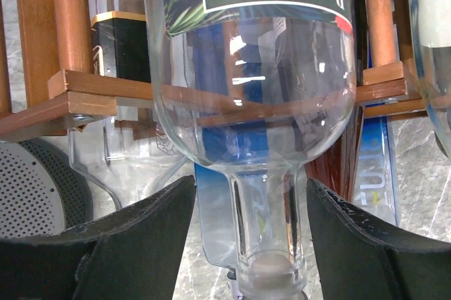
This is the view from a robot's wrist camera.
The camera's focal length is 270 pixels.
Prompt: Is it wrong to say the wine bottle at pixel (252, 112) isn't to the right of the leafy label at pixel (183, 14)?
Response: Yes.

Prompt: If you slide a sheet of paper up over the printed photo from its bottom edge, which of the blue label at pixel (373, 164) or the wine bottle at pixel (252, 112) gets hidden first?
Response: The blue label.

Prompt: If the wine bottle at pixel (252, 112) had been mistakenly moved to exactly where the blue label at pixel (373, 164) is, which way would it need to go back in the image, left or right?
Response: Left.

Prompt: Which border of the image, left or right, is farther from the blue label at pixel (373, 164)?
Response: Left.

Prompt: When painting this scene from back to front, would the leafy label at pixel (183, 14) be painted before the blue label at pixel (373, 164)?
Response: No.

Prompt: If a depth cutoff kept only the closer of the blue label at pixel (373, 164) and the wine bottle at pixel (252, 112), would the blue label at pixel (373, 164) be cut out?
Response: Yes.

